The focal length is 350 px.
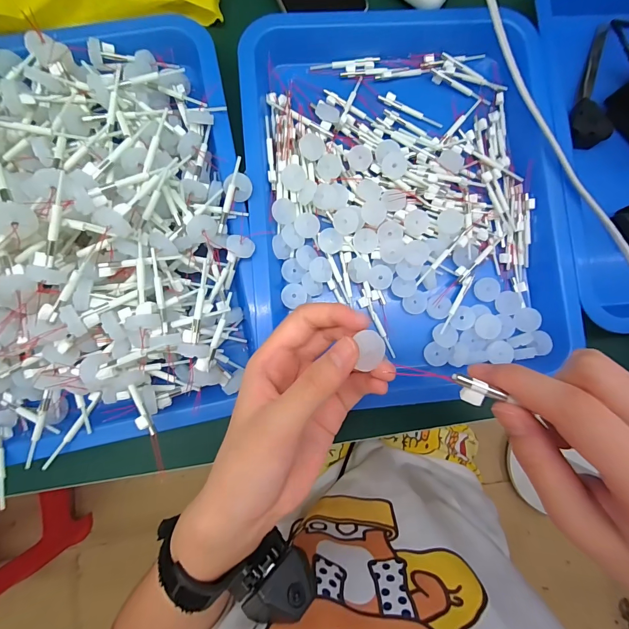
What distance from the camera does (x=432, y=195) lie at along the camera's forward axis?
0.284 meters

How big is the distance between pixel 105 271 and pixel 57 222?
0.042 meters

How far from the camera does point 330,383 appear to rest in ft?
0.551

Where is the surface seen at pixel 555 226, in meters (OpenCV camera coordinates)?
(0.201, -0.074, 0.279)

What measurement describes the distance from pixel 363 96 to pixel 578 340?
0.280m

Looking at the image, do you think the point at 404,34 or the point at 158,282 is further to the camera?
the point at 404,34

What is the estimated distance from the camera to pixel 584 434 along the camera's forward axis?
126 millimetres

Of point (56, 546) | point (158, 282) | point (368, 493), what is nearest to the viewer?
point (158, 282)

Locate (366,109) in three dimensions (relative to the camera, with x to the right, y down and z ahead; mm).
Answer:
(48, -187, 308)

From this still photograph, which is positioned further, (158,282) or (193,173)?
(193,173)

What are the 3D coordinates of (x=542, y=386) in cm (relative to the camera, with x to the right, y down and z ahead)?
(9.1, 2.8, 13.6)

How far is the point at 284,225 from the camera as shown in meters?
0.286

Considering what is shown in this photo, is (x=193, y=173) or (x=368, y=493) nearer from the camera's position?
(x=193, y=173)

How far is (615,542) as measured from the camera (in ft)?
0.450

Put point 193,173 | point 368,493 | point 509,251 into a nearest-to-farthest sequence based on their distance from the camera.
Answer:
point 193,173 → point 509,251 → point 368,493

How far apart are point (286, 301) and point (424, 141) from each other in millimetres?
187

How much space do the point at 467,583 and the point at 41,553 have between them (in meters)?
1.040

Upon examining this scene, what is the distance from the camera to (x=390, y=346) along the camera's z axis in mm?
298

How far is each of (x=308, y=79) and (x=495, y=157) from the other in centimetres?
18.4

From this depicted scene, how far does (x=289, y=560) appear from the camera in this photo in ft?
0.764

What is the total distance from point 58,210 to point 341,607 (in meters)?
0.333

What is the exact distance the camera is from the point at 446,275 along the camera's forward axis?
0.304 meters

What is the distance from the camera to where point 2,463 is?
0.263 metres
